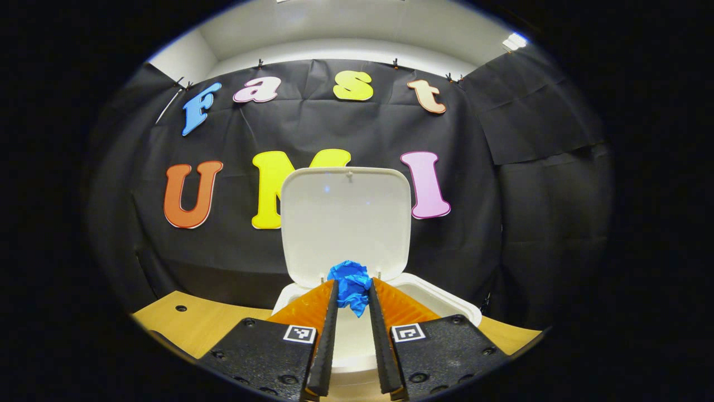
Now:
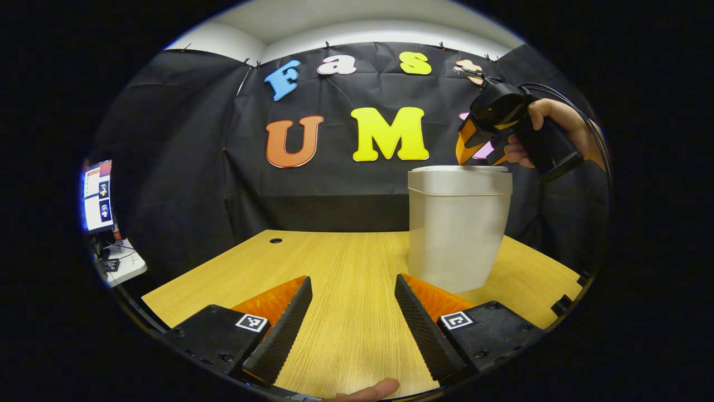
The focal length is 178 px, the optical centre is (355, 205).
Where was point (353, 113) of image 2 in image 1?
[256, 159]
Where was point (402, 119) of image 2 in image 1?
[318, 168]
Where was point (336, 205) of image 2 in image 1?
[234, 283]
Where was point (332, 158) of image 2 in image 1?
[229, 221]
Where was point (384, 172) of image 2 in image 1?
hidden
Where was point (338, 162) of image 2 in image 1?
[235, 227]
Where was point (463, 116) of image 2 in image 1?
[405, 158]
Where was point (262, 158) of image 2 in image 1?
[161, 211]
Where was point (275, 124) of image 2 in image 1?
[175, 169]
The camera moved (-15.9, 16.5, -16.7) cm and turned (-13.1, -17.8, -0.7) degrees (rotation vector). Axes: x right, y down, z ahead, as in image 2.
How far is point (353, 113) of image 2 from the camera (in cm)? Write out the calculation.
In image 1: (256, 159)
Lens distortion: too large to triangulate
Depth ~ 71.4 cm
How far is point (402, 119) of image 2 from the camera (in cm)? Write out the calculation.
In image 1: (318, 168)
Lens distortion: too large to triangulate
Depth ~ 71.9 cm
